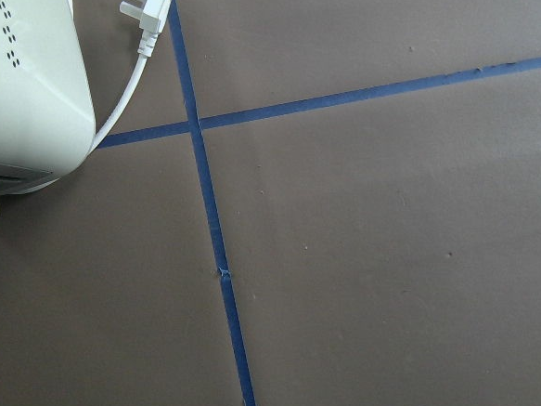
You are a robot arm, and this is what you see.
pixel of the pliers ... not in this picture
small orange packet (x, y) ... not in view
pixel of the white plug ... 147,6
